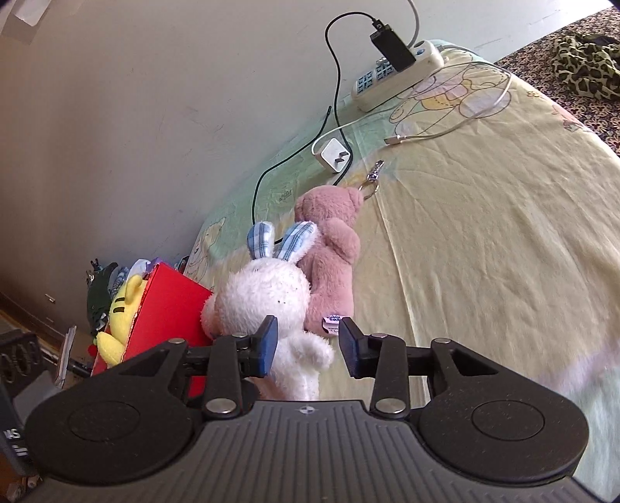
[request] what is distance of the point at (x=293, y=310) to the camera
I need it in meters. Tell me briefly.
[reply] The camera is 0.201 m from the point at (x=293, y=310).
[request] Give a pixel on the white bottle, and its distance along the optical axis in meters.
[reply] I don't see any white bottle in this image.
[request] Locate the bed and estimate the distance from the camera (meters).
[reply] (x=484, y=232), 0.181 m
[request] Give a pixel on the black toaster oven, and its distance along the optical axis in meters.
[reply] This image doesn't seem to have a black toaster oven in it.
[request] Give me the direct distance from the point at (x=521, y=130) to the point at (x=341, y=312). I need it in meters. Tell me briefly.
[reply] I'd say 0.230 m.
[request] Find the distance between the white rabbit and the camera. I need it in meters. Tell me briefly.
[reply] That's 0.194 m.
